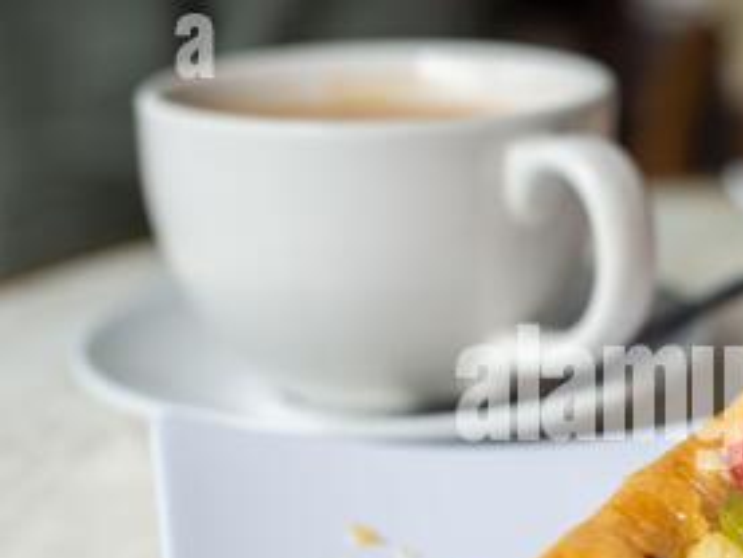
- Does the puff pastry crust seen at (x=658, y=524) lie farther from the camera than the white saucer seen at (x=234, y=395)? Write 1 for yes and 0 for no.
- 0
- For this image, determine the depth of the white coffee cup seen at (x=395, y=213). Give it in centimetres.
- About 51.0cm from the camera.
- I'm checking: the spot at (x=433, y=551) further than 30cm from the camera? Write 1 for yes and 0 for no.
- 1
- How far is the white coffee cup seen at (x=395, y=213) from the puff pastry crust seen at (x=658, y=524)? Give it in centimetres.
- That's roughly 13.1cm.
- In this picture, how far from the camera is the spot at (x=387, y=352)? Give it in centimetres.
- Estimated at 52.5cm.
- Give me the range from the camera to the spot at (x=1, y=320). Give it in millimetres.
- It's about 635mm away.
